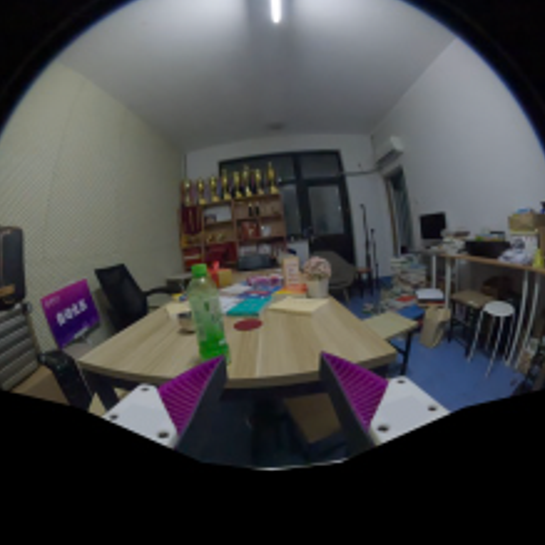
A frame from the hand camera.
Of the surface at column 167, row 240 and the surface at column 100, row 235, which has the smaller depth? surface at column 100, row 235
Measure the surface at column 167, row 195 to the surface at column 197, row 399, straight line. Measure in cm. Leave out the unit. 356
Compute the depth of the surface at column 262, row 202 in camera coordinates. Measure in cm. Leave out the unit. 355
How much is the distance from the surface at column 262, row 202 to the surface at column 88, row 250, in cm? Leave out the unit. 279
